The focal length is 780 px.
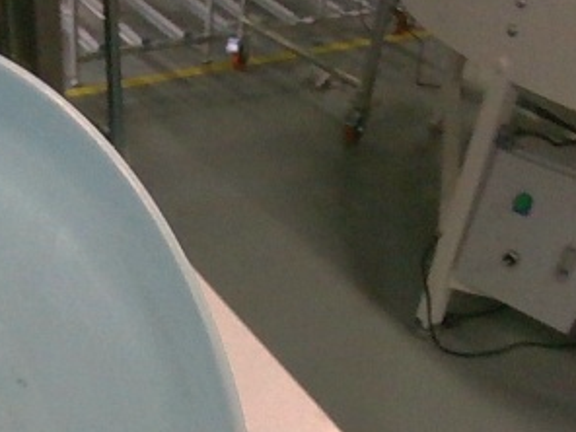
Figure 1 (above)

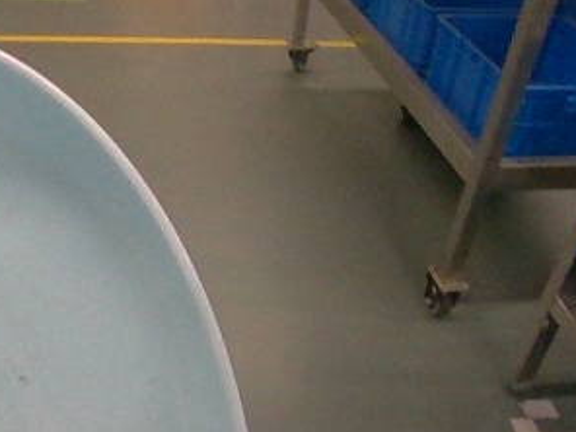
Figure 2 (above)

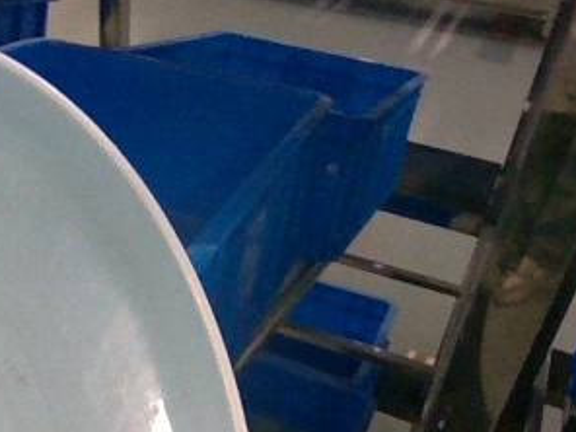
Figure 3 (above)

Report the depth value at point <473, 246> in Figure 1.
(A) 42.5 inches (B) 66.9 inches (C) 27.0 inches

(B)

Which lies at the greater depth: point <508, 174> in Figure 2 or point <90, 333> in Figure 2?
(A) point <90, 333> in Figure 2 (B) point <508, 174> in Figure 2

(B)

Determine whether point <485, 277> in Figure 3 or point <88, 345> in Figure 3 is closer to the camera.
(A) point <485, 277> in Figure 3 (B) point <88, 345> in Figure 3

(B)

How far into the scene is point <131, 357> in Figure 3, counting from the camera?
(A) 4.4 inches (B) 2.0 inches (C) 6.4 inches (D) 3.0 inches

(A)

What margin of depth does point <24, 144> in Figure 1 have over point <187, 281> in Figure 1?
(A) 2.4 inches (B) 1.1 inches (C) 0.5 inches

(B)

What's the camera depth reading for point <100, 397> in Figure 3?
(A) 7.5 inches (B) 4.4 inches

(B)

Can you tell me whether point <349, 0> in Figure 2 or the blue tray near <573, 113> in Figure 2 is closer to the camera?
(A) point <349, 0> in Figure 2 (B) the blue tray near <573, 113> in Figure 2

(B)

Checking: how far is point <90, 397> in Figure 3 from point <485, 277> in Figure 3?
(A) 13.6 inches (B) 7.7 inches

(A)

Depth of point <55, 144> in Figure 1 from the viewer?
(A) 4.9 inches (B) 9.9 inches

(A)

